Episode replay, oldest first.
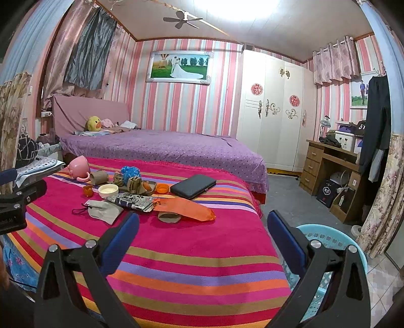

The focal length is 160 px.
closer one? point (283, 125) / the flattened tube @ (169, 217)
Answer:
It looks like the flattened tube @ (169, 217) is nearer.
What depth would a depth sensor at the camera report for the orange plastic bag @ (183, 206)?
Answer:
That's 1.1ft.
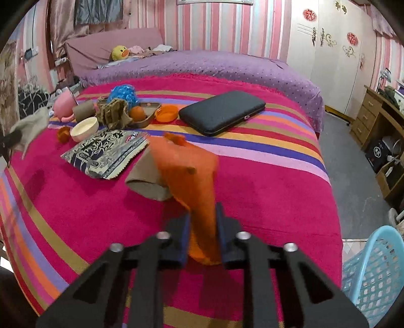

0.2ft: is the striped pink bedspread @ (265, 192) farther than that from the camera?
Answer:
yes
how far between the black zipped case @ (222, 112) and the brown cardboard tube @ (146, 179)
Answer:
0.5ft or so.
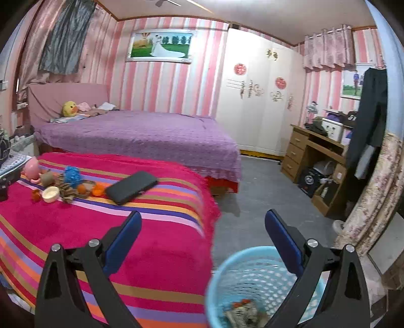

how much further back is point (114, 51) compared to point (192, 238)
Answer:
Just about 6.1ft.
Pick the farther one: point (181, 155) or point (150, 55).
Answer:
I'd go with point (150, 55).
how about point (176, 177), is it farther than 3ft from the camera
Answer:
no
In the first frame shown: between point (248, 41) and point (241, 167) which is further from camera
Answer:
The more distant is point (248, 41).
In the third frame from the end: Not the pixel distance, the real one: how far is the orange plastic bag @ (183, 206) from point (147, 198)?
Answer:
0.3ft
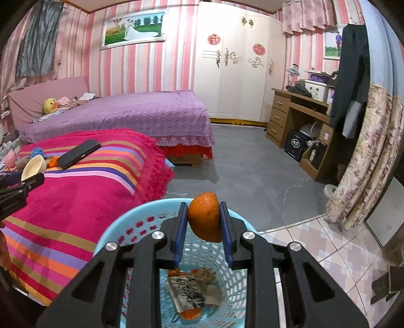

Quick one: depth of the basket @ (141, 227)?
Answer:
That's 0.8ft.
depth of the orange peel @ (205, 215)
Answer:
Maybe 0.3ft.
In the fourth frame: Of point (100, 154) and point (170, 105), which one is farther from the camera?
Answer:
I think point (170, 105).
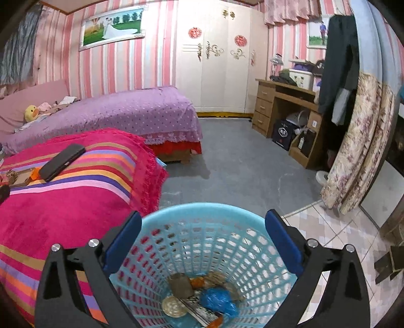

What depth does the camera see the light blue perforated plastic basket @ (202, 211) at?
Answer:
Estimated at 0.8ft.
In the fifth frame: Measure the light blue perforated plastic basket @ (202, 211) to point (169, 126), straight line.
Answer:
Close to 2.8ft.
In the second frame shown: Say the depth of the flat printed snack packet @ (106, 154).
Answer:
I'd estimate 0.5ft.
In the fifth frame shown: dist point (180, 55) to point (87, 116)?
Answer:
I get 5.5ft.
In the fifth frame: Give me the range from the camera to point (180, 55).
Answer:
About 6.0ft from the camera.
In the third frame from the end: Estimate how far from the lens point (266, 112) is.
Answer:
About 7.6ft.
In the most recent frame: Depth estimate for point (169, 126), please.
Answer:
It's roughly 3.3ft from the lens.
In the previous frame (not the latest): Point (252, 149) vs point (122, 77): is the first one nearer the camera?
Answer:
yes
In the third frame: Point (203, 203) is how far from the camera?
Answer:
It's about 1.6ft away.
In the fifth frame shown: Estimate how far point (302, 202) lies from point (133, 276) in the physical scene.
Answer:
That's roughly 3.6ft.
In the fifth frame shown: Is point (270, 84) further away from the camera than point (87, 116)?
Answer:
yes
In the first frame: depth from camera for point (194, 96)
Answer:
Depth: 9.4ft.
